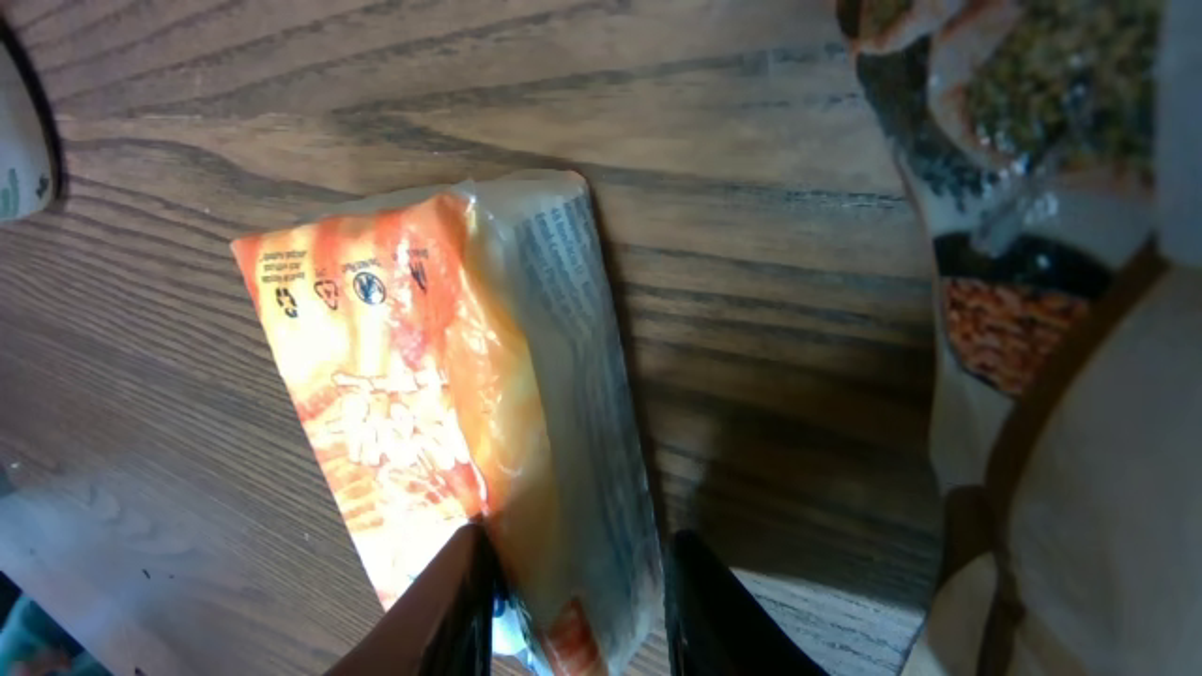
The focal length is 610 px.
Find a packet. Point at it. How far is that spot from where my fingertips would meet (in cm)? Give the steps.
Where the fingertips would meet: pixel (594, 559), depth ≈ 9.5 cm
Packet: pixel (432, 293), depth ≈ 7.3 cm
Ahead = object depth - fingertip depth = 7.3 - 9.5 = -2.2 cm
Right of the fingertips ≈ -1.9 cm
Down from the fingertips ≈ -4.0 cm
Distance = sqrt(ahead^2 + right^2 + down^2) = sqrt((-2.2)^2 + (-1.9)^2 + (-4.0)^2) = 4.9 cm
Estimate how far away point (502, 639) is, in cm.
8.6
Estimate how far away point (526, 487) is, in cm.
7.5
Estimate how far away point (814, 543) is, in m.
0.088
